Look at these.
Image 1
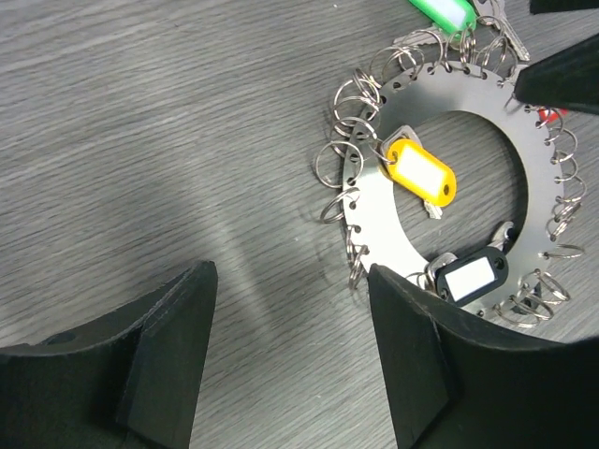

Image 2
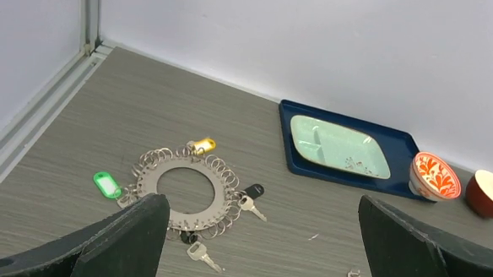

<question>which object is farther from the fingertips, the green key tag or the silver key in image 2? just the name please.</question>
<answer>the green key tag</answer>
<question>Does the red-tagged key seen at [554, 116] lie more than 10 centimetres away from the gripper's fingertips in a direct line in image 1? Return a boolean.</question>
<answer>true</answer>
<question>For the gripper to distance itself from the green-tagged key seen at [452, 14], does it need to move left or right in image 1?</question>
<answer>left</answer>
